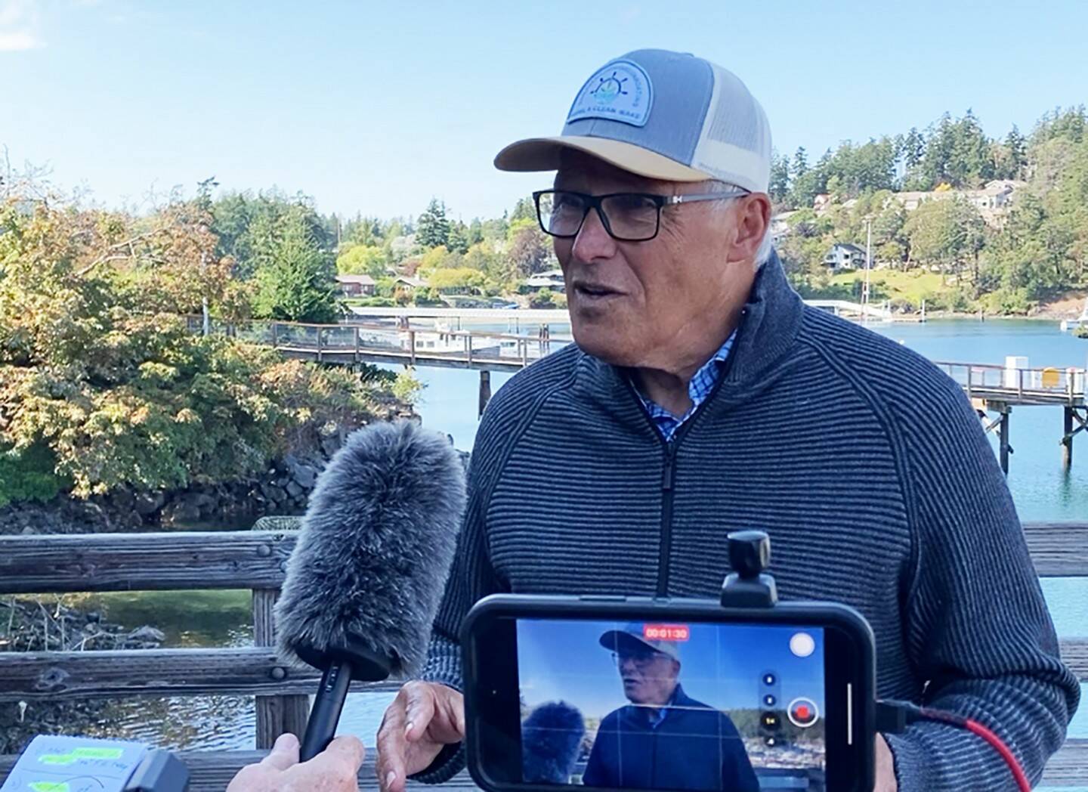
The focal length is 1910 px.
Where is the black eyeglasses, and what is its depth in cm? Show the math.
Pixel: (612, 211)
Opposite edges: (538, 215), (746, 193)
Span in the image = sqrt((746 - 538)^2 + (215 - 193)^2) = 209 px
Physical span ≈ 17.3 cm
Distance = focal length * physical span / span in the image = 1910 * 17.3 / 209 = 158.1 cm
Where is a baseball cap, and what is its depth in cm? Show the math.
Pixel: (660, 123)
Opposite edges: (499, 151), (769, 125)
Span in the image = sqrt((769 - 499)^2 + (151 - 125)^2) = 271 px
Physical span ≈ 22.2 cm
Distance = focal length * physical span / span in the image = 1910 * 22.2 / 271 = 156.5 cm
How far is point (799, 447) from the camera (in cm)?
157.0
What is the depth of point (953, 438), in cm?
154.0
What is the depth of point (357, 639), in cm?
149.2
